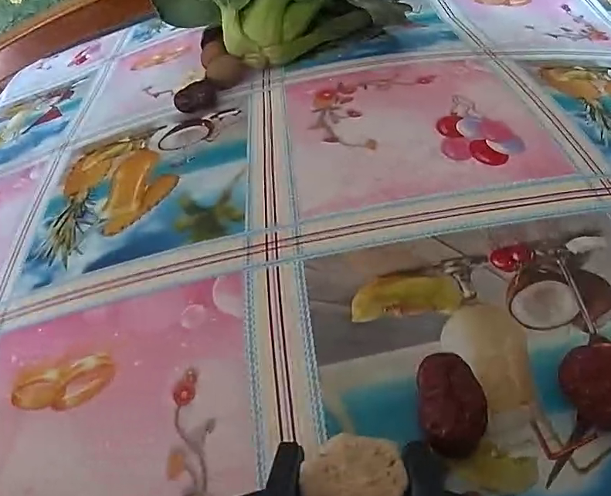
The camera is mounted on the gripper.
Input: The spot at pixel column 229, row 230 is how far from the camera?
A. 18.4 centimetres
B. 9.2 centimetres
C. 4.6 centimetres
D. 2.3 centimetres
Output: A
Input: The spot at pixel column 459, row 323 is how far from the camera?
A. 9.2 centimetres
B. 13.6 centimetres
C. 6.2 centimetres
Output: B
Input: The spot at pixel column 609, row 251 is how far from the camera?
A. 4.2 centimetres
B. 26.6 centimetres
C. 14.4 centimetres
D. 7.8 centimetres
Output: C
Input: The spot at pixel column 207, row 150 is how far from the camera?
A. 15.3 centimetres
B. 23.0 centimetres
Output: B
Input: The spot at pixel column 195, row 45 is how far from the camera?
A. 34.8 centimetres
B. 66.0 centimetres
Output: A
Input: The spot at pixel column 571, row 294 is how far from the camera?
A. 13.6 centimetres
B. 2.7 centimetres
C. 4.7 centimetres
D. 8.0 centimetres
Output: A
